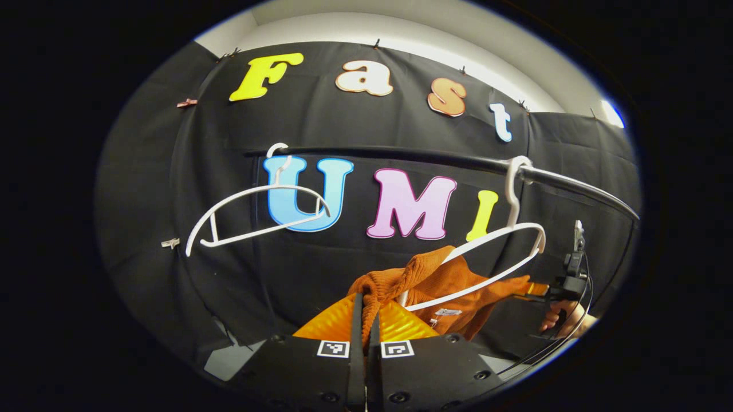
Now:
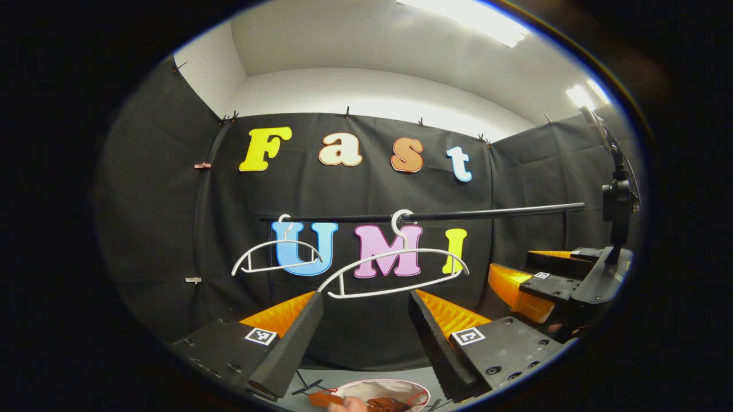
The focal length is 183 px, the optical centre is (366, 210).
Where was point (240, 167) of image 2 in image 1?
[231, 96]
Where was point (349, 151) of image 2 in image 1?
[377, 80]
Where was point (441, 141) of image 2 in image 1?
[484, 93]
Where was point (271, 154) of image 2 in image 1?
[273, 80]
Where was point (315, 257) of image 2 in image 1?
[320, 208]
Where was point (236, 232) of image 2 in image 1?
[219, 177]
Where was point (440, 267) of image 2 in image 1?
[465, 233]
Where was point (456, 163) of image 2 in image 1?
[498, 119]
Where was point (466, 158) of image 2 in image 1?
[508, 117]
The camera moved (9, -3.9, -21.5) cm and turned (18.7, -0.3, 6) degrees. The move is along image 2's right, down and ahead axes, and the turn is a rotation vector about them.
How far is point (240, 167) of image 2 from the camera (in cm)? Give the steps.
Same point in image 1: (231, 96)
Lens distortion: too large to triangulate
Depth by eye ≈ 83.4 cm
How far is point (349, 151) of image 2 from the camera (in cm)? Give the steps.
Same point in image 1: (377, 80)
Lens distortion: too large to triangulate
Depth by eye ≈ 99.0 cm
